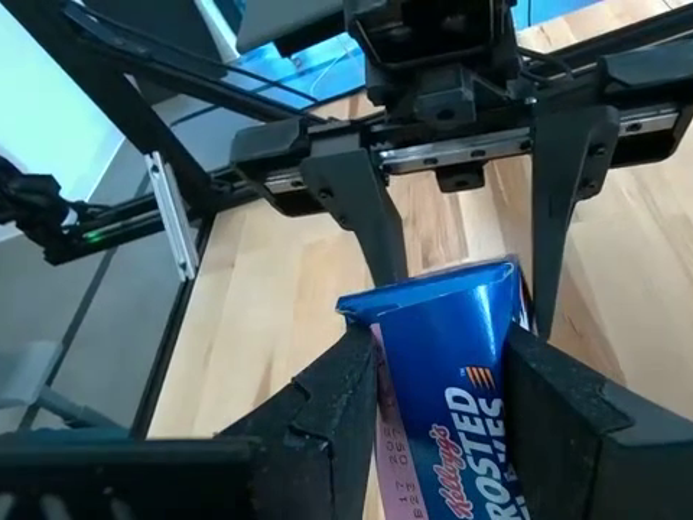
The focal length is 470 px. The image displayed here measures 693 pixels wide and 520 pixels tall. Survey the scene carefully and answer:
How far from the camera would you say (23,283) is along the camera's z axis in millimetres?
2702

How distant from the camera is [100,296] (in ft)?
7.526

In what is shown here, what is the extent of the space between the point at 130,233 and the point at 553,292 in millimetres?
653

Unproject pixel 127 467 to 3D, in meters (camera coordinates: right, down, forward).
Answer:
(-0.016, 0.016, 0.037)

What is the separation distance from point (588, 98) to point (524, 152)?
0.103 feet

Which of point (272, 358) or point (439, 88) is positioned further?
point (272, 358)

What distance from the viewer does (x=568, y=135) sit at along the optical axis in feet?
0.508

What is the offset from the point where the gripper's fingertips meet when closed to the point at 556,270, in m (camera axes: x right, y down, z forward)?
(0.050, -0.015, 0.047)

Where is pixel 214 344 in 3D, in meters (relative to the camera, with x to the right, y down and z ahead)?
(-0.130, 0.085, 0.483)

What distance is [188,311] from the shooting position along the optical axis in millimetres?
534

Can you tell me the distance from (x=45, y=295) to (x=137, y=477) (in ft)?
9.542

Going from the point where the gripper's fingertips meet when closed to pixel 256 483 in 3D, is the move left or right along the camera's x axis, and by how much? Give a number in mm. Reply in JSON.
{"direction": "left", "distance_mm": 29}

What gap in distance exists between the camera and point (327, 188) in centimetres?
19.1

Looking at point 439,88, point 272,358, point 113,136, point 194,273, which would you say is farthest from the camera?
point 113,136

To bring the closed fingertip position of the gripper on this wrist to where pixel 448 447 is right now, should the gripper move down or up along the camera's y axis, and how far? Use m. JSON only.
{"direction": "down", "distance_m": 0.019}

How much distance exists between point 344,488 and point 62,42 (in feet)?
1.776

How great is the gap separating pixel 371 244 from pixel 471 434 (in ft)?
0.326

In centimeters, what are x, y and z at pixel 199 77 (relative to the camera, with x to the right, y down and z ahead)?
(-15.2, -19.2, 50.8)

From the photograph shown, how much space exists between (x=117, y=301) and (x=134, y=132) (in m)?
1.853

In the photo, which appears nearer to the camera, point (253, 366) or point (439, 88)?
point (439, 88)

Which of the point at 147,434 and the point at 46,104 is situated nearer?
the point at 147,434

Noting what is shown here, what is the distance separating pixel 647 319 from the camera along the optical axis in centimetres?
30.9

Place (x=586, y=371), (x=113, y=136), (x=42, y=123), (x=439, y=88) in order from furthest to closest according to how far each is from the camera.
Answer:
(x=113, y=136)
(x=42, y=123)
(x=439, y=88)
(x=586, y=371)

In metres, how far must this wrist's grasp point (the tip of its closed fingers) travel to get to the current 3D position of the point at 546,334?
0.066

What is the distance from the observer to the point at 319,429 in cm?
6.1

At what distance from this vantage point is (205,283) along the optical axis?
553mm

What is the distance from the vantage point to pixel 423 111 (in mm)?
177
